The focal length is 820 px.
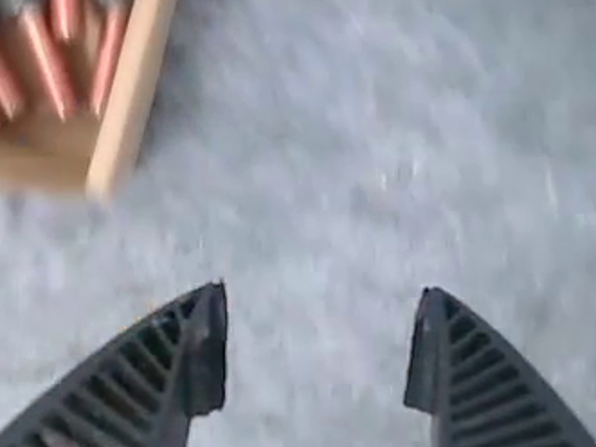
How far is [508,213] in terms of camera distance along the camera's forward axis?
246 mm

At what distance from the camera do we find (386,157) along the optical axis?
0.246 m

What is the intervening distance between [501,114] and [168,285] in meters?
0.114

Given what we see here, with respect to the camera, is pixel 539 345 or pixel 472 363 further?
pixel 539 345

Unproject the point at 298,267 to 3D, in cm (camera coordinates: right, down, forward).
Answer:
(0.0, 1.4, 25.2)

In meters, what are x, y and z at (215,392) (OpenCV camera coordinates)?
(-0.012, 0.025, 0.123)

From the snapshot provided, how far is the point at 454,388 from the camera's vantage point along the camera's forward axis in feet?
0.357

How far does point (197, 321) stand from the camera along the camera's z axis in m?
0.121

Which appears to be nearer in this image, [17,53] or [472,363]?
[472,363]

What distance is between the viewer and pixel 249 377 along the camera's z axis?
257 millimetres

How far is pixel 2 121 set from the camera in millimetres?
246

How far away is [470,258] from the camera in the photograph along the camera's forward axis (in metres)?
0.248

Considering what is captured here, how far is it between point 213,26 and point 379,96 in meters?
0.054

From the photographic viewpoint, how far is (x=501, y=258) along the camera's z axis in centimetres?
24.8

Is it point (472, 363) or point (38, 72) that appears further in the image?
point (38, 72)

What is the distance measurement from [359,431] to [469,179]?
0.278ft

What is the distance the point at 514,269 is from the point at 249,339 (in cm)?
8.3

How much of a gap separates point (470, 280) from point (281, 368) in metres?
0.064

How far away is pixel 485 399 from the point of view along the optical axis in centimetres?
10.6

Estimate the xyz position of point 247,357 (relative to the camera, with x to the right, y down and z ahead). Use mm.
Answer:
(-16, 42, 256)

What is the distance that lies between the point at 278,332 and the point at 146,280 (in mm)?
44
